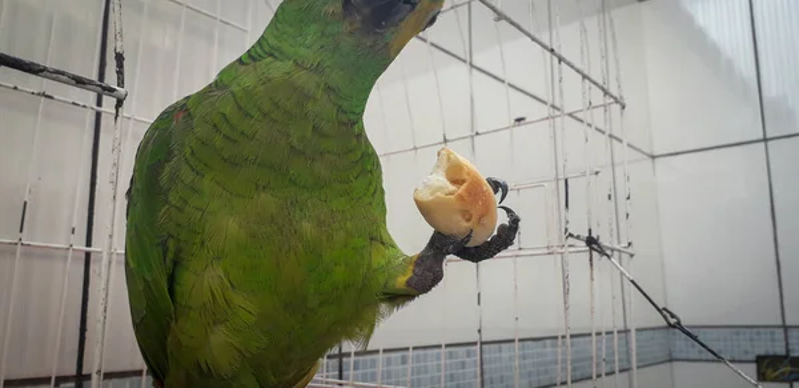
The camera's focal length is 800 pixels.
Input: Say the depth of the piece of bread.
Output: Around 32 cm.
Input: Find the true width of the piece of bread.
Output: Around 3 cm, I'd say.
